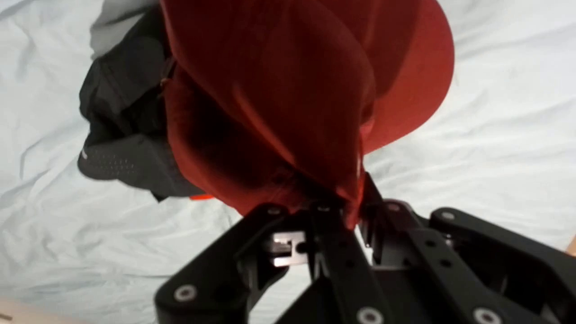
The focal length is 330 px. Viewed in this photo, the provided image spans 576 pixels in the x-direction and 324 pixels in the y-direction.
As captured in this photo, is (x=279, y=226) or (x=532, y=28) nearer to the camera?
(x=279, y=226)

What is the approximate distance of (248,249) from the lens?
102 millimetres

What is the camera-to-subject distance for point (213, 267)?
3.69 inches

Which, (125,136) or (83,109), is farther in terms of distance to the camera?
(83,109)

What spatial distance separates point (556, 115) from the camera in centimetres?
44.2

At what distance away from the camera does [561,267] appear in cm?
9.3

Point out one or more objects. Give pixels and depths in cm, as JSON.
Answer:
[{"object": "black caps", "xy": [128, 140], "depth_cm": 25.1}]

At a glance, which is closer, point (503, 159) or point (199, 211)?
point (503, 159)

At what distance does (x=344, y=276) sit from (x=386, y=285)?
0.54 inches

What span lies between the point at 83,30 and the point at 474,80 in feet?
1.418

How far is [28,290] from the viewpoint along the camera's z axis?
0.891 metres

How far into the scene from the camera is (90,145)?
0.255 m

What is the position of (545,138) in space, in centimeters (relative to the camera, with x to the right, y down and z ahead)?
(36.8, -3.5, 47.7)

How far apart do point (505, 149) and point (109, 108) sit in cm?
52.1

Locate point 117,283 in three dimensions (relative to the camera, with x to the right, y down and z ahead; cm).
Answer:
(-44.9, 31.4, 85.9)

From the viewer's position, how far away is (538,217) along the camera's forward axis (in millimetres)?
646

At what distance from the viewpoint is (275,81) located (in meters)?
0.137

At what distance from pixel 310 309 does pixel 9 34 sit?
408mm
